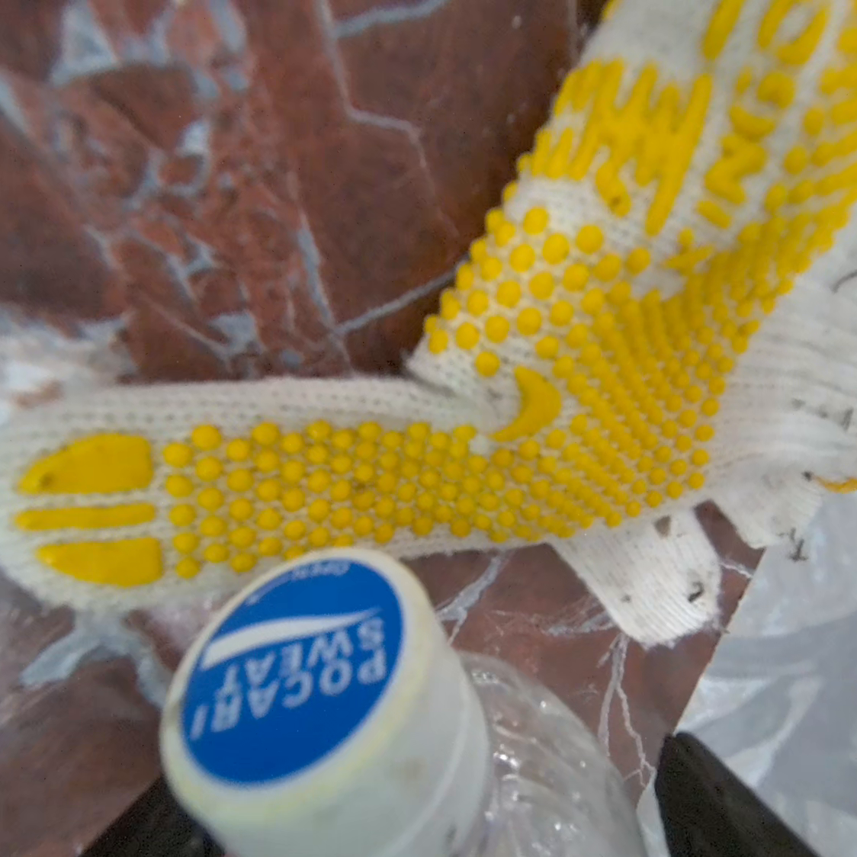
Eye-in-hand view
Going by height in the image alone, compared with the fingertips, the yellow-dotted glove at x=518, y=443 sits higher.
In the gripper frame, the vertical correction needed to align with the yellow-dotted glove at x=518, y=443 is 2.1 in up.
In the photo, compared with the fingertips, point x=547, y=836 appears lower.
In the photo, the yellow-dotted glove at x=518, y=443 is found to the right of the gripper.
